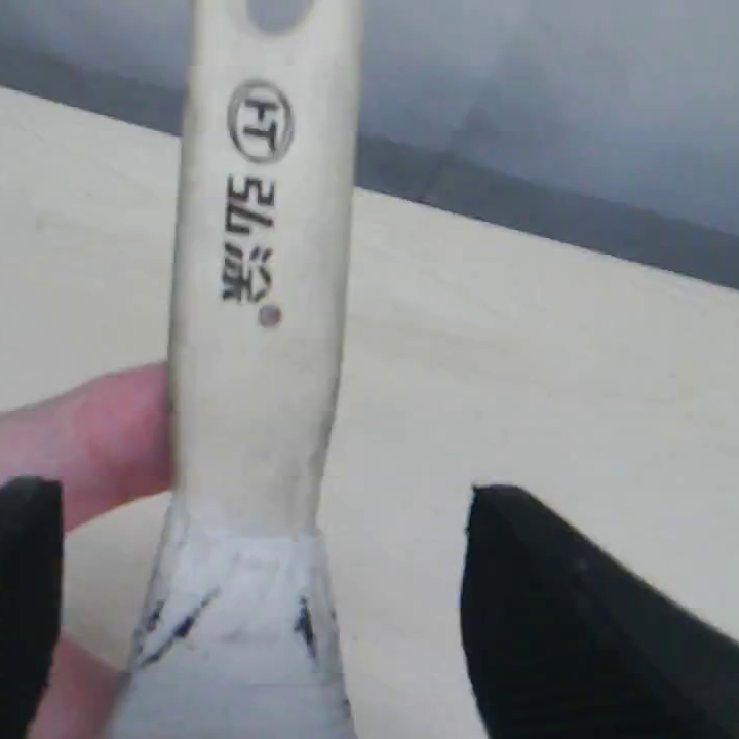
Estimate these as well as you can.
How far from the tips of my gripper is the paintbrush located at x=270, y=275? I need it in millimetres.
37 mm.
